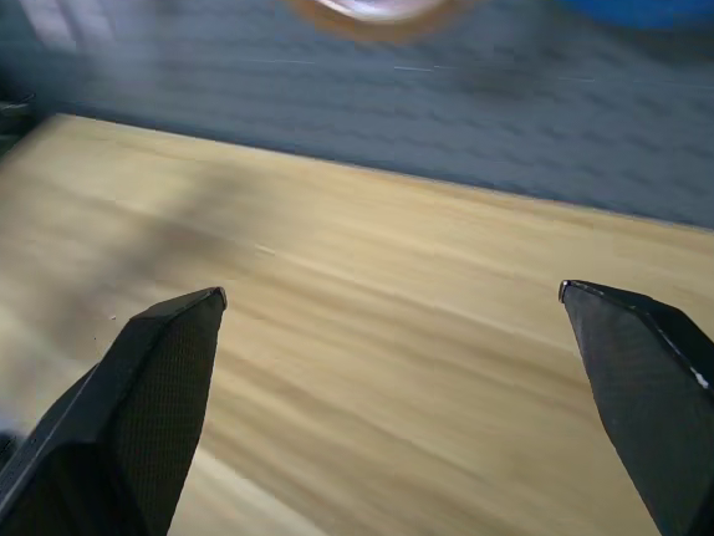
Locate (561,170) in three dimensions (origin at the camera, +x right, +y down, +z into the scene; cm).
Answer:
(16.2, -7.7, 38.5)

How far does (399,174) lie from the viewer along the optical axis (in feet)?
1.535

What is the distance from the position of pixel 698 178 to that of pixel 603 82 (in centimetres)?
9.7

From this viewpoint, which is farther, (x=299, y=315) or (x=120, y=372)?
(x=299, y=315)

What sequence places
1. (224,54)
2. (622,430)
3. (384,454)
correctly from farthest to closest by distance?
(224,54) → (384,454) → (622,430)

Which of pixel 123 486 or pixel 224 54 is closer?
pixel 123 486

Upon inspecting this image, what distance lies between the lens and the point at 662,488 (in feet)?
0.245

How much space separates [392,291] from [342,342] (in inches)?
2.21

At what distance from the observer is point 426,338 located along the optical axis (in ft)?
1.104

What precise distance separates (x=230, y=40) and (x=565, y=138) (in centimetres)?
31.7

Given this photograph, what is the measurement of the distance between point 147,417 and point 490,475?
0.242 metres

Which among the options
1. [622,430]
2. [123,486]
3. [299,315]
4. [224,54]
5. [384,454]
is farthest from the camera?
[224,54]

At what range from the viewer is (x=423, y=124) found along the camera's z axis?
42.0 cm

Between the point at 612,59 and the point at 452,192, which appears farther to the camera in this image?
the point at 452,192

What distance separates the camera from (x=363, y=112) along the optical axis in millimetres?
445

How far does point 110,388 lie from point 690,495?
0.081 metres

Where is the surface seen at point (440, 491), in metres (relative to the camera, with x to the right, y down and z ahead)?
(0.046, 0.123, 0.269)

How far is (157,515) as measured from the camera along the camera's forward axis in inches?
2.80

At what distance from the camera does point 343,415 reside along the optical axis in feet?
1.018

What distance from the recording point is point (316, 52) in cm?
41.7

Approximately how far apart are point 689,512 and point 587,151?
339mm

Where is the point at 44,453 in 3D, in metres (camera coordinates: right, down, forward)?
(-0.037, 0.022, 0.057)

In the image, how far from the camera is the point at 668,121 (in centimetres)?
31.2
